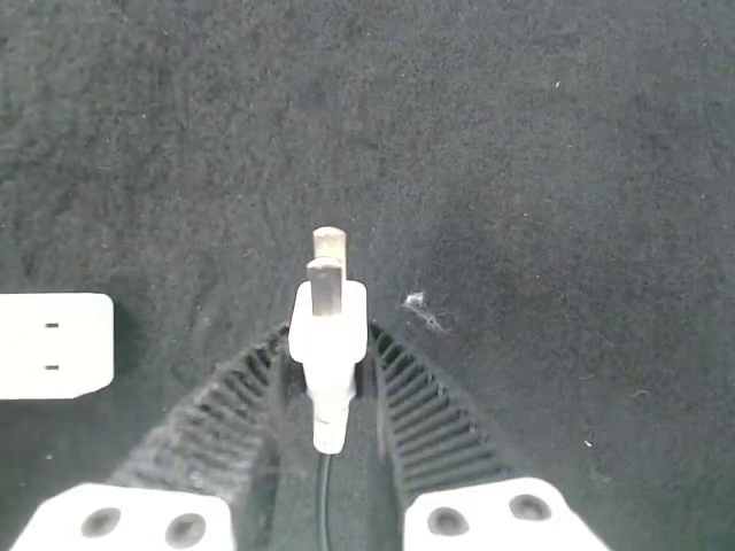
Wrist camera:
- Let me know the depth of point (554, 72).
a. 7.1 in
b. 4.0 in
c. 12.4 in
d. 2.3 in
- a.
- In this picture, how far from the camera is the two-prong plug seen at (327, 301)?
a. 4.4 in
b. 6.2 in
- a.
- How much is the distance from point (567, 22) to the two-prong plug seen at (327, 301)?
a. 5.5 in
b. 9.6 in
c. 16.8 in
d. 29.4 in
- a.
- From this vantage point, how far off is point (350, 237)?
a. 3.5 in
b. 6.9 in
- b.
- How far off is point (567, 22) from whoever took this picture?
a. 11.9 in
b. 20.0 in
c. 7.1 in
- c.
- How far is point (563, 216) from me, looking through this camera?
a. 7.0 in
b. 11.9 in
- a.
